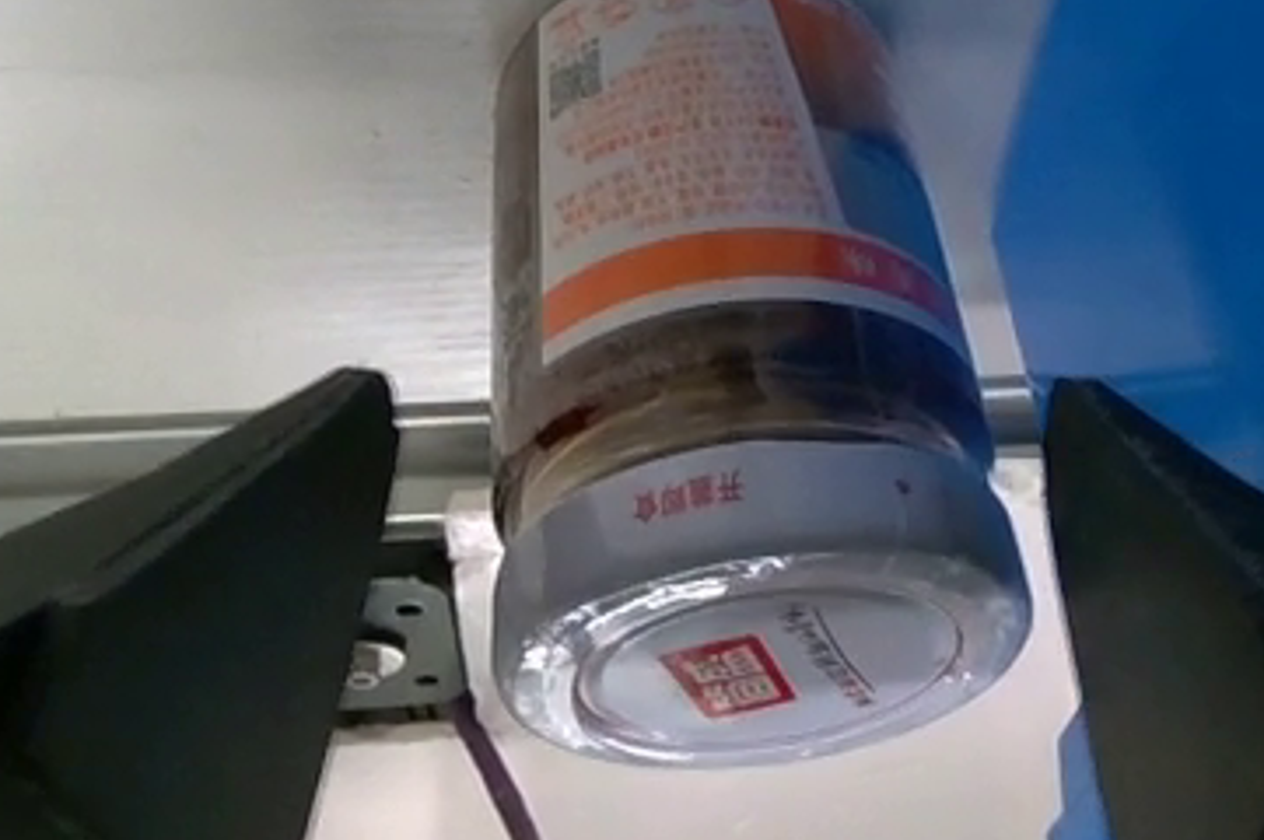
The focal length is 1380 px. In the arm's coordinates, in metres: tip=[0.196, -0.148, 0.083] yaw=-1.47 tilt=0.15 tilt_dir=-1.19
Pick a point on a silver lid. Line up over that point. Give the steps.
Silver lid: pixel (768, 600)
Going straight down, the gripper lands at: (712, 402)
Error right in the picture ≈ 0.003 m
Error up in the picture ≈ -0.001 m
Picture right, in the arm's axes = (cos(yaw), sin(yaw)) = (cos(-1.47), sin(-1.47)) = (0.101, -0.995)
Picture up, in the arm's axes = (-sin(yaw), cos(yaw)) = (0.995, 0.101)
Move = error right × picture right + error up × picture up = 0.003 × (0.101, -0.995) + (-0.001) × (0.995, 0.101) = (-0.001, -0.003) m
Goal = tip + move = (0.196, -0.148) + (-0.001, -0.003) = (0.195, -0.151) m
Distance to move = √((-0.001)² + (-0.003)²) = 0.003 m
Lined up already (within 0.02 m)? 0.003 < 0.02, so yes
